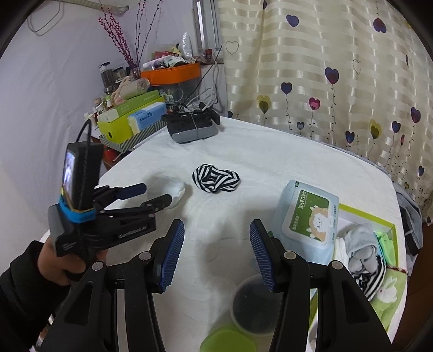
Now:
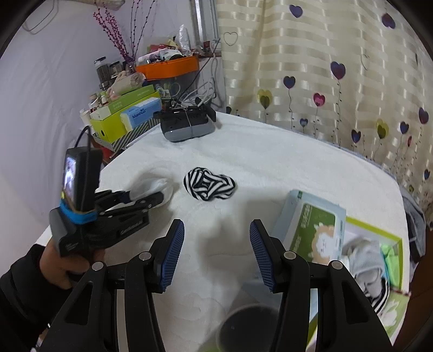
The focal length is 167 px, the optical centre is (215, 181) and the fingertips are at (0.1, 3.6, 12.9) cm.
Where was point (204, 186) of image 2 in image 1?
[212, 180]
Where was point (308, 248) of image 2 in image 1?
[306, 224]
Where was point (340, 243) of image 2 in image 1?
[334, 223]
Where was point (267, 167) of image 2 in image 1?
[267, 164]
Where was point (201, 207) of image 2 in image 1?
[209, 199]
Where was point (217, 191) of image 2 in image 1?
[223, 183]
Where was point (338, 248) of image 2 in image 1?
[333, 226]
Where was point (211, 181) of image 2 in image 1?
[218, 175]
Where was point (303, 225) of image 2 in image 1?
[300, 207]
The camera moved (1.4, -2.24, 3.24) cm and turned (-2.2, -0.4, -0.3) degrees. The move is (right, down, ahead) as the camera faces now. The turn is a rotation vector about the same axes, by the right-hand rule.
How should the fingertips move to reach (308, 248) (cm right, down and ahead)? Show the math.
Same point in image 1: (306, 224)
Lens distortion: too large to triangulate
Depth by eye ≈ 14.0 cm
Right of the camera ≈ 9.5 cm
Down from the camera ≈ 6.7 cm
Offset = (right, down, depth) - fingertips = (9.5, 6.7, 14.0) - (0.1, 3.6, 12.9) = (9.4, 3.1, 1.1) cm
Between the fingers? no
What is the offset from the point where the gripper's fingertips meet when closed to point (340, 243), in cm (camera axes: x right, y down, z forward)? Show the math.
Same point in image 1: (334, 223)
Lens distortion: too large to triangulate
Depth by eye ≈ 14.1 cm
Right of the camera ≈ 14.3 cm
Down from the camera ≈ 7.1 cm
Offset = (right, down, depth) - fingertips = (14.3, 7.1, 14.1) - (0.1, 3.6, 12.9) = (14.2, 3.5, 1.2) cm
Between the fingers? no
